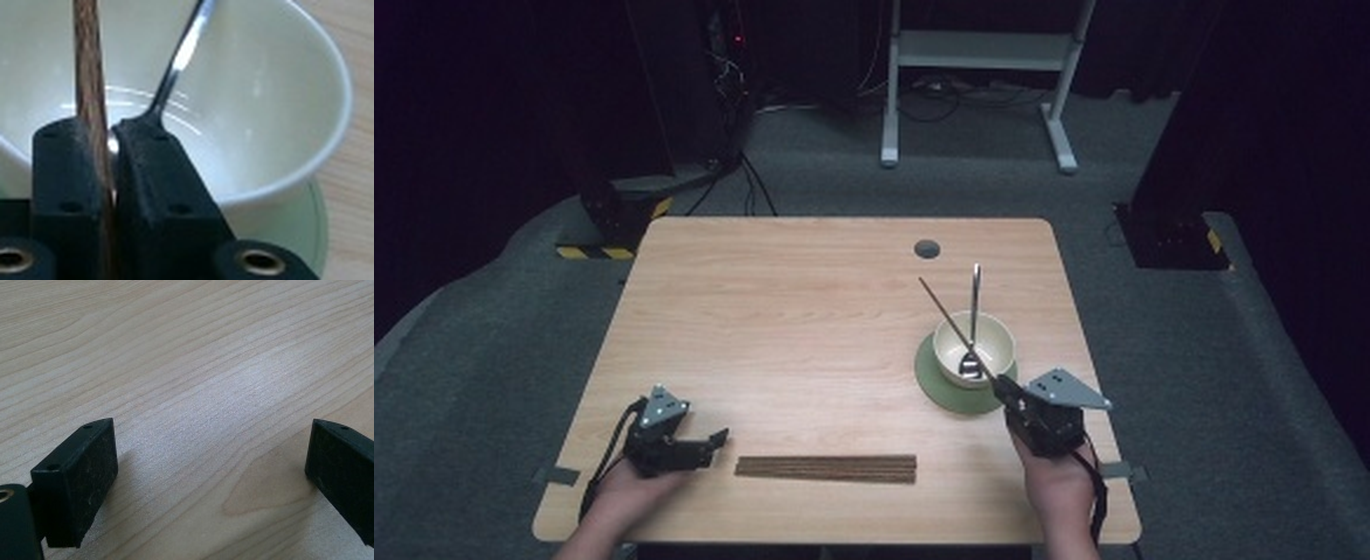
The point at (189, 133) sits 25 centimetres from the camera.
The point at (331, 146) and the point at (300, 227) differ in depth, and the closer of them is the point at (331, 146).
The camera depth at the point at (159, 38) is 24 centimetres.
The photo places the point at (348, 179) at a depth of 26 centimetres.
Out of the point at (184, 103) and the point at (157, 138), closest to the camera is the point at (157, 138).
